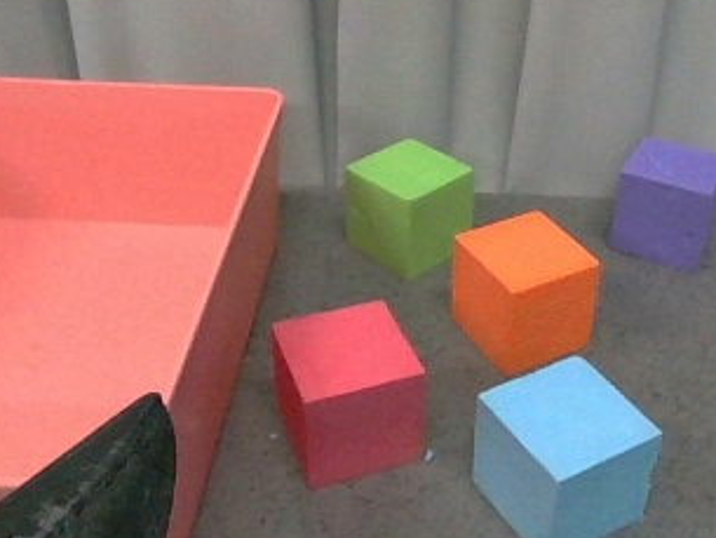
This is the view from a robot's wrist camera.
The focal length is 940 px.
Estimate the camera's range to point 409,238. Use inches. It's roughly 23.4in from the lens.
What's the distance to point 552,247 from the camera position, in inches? Estimated at 20.8in.
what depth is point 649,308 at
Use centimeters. The camera is 58.5cm from point 649,308.
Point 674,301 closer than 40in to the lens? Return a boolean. True
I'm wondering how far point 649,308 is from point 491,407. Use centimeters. Approximately 20.8cm.
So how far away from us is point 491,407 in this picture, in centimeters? The camera is 42.3cm from point 491,407.
